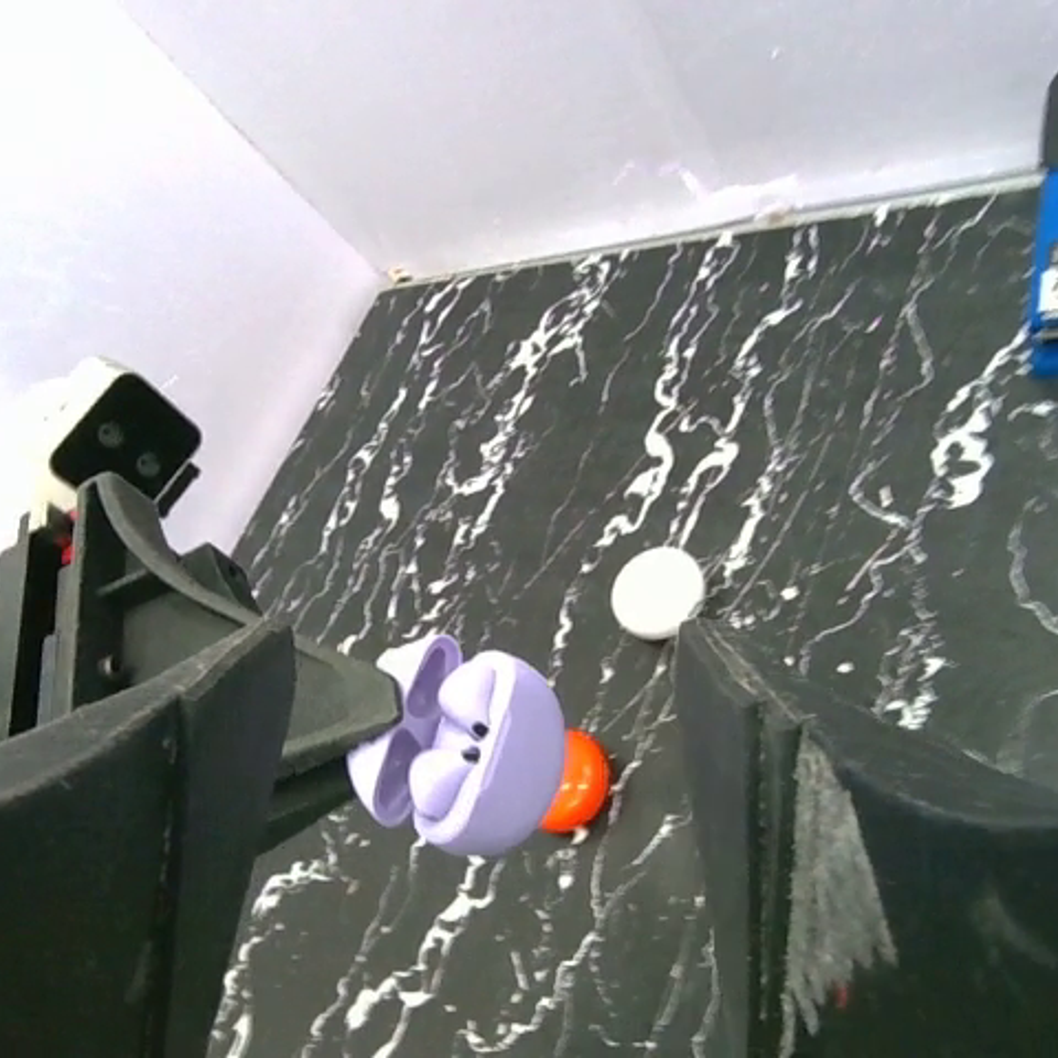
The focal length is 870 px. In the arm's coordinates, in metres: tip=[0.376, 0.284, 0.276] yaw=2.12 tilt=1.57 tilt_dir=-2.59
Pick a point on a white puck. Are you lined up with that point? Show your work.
White puck: at (657, 589)
Where the gripper would land if lowered straight down: (917, 947)
Offset right in the picture ≈ -0.073 m
Offset up in the picture ≈ 0.180 m
Picture right, in the arm's axes = (cos(yaw), sin(yaw)) = (cos(2.12), sin(2.12)) = (-0.522, 0.853)
Picture up, in the arm's axes = (-sin(yaw), cos(yaw)) = (-0.853, -0.522)
Move = offset right × picture right + offset up × picture up = -0.073 × (-0.522, 0.853) + 0.180 × (-0.853, -0.522) = (-0.115, -0.156) m
New position = tip + move = (0.376, 0.284) + (-0.115, -0.156) = (0.261, 0.128) m
Length of the move = √((-0.115)² + (-0.156)²) = 0.194 m
Lined up (within 0.02 m)? 0.194 ≥ 0.02, so no
